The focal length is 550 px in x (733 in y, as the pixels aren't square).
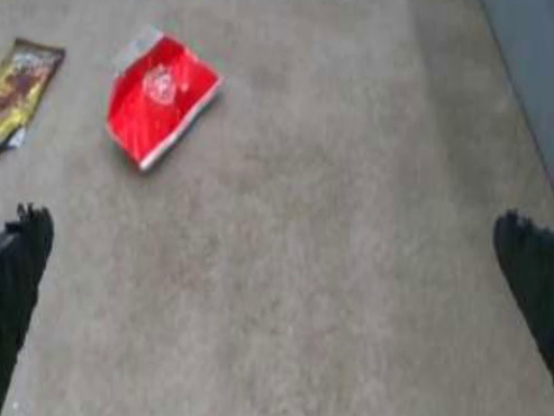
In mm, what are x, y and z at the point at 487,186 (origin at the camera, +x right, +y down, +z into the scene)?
(228, -17, 617)

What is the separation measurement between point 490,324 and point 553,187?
183mm

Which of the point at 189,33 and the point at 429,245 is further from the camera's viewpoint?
the point at 189,33

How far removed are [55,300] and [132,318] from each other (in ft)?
0.248

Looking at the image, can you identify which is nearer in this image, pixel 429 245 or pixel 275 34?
pixel 429 245

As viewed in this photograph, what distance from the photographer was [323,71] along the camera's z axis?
2.444 ft

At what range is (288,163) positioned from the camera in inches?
24.60

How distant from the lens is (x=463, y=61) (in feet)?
2.529

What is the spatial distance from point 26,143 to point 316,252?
35.7 cm

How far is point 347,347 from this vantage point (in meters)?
0.478

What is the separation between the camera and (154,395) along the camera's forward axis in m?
0.438

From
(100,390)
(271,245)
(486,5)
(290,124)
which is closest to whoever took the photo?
(100,390)

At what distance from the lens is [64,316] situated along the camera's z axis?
481mm

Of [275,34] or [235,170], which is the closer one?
[235,170]

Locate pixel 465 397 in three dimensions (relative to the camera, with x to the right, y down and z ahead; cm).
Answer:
(15.3, 11.6, 45.4)

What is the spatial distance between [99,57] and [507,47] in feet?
1.817

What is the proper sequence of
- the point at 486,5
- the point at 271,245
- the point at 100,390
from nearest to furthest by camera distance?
1. the point at 100,390
2. the point at 271,245
3. the point at 486,5

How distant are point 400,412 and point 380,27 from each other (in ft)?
1.636

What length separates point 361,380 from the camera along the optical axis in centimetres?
45.9

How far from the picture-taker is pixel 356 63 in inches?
29.89

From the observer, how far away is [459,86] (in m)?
0.736

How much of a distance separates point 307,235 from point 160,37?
0.261 meters

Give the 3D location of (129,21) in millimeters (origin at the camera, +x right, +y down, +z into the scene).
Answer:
(-222, -210, 814)
